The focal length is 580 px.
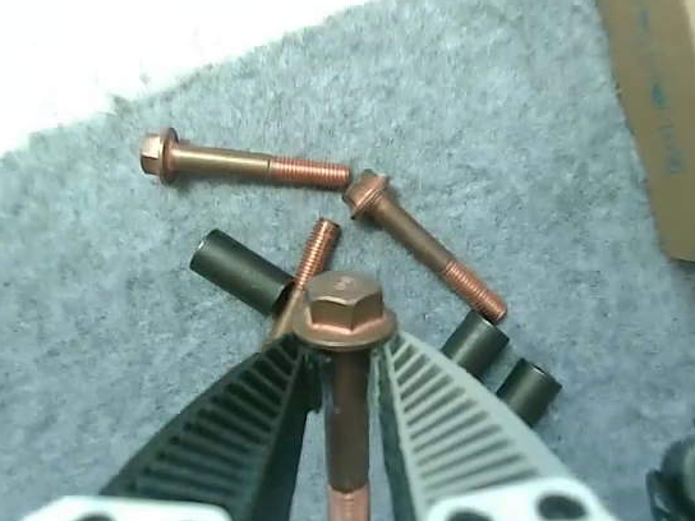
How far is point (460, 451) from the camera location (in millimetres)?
90

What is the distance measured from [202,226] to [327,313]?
0.385 feet

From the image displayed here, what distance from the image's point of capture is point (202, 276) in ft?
0.707

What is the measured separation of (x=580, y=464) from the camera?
220 millimetres

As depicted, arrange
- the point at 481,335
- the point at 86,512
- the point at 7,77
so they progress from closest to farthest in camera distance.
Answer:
1. the point at 86,512
2. the point at 481,335
3. the point at 7,77

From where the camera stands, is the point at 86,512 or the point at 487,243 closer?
the point at 86,512

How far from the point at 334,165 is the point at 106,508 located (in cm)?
15.5

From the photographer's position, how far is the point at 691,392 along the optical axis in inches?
8.47

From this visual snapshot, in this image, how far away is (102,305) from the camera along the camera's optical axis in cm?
22.8

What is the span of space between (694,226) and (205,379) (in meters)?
0.184

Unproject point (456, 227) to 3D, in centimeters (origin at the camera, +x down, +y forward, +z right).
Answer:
(-1.2, 21.8, 4.2)

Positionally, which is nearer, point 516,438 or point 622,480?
point 516,438

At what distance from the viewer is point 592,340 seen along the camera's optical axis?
0.217m

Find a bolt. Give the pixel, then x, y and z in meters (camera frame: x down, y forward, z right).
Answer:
(341, 308), at (0.010, 0.120, -0.001)

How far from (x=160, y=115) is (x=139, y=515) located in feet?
0.580

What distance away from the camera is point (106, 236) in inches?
8.92

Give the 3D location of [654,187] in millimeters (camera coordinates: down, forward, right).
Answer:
(-27, 206, 112)

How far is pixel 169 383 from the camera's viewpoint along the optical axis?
229mm
